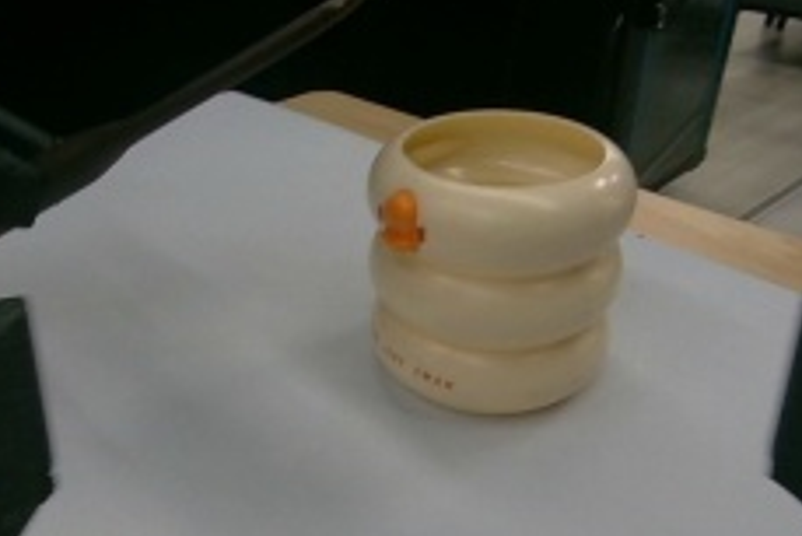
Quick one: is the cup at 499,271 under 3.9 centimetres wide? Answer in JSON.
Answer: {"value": false}
